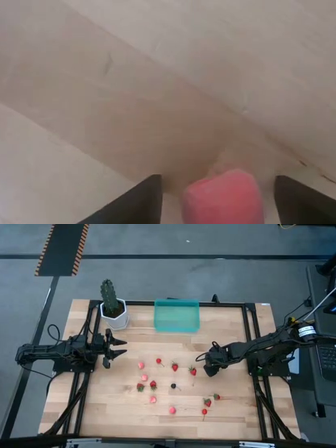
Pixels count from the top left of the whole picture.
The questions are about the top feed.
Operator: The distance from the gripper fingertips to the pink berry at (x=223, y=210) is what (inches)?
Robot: 0.5 in
